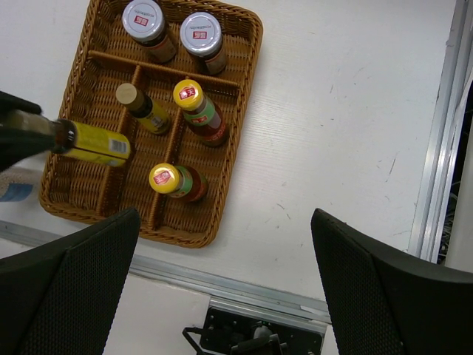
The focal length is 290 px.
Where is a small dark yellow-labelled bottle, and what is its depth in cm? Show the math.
Location: (143, 109)
Opposite edges: (135, 117), (151, 100)
Apparent size = √((151 - 135)² + (117 - 100)²) = 23 px
Real size ≈ 3.4 cm
Depth = focal length · real size / apparent size = 290 · 3.4 / 23 = 42.9 cm
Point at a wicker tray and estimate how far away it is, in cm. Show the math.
Location: (83, 191)
Opposite edges: (65, 91), (239, 134)
Apparent size = √((239 - 65)² + (134 - 91)²) = 179 px
Real size ≈ 29.4 cm
Depth = focal length · real size / apparent size = 290 · 29.4 / 179 = 47.6 cm
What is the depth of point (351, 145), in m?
0.509
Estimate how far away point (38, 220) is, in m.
0.517
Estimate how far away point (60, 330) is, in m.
0.084
